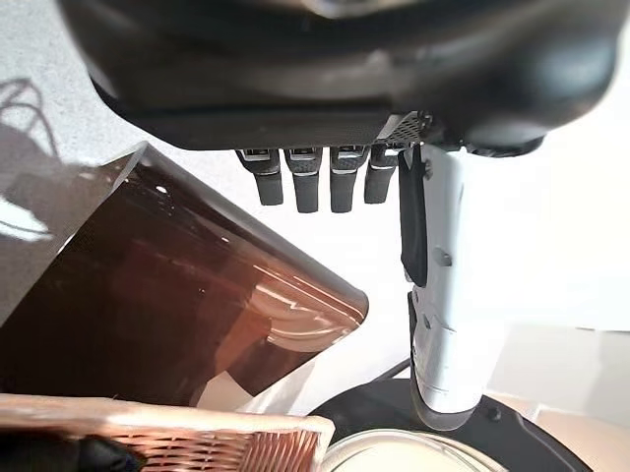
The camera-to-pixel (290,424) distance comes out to 19 centimetres.
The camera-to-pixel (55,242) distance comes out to 41 centimetres.
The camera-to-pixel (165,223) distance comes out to 23 centimetres.
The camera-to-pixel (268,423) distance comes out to 18 centimetres.
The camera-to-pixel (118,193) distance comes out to 21 centimetres.
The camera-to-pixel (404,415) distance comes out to 35 centimetres.
